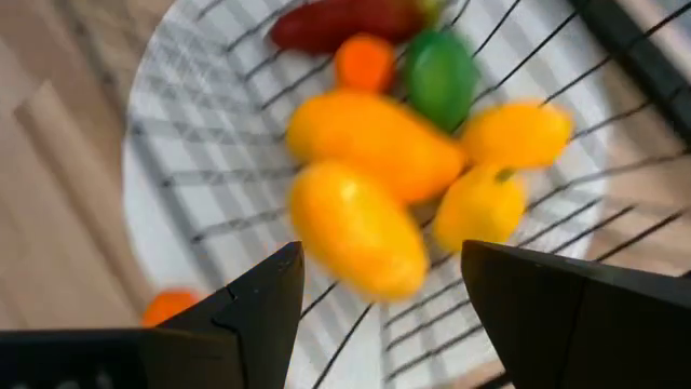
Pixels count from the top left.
Q1. If x were measured rightward from the left edge, which of the lemon at (x=482, y=205) and the image centre would have the higher x, the centre or the object?
A1. the object

Q2. If the robot grabbed at the view's centre and missed the lemon at (x=482, y=205), which way should the next attempt move, right or left?
A2. right

Q3. Reading the picture as a north-up map, is the lemon at (x=482, y=205) further south than the dark red chili at (x=346, y=22)?
A3. yes

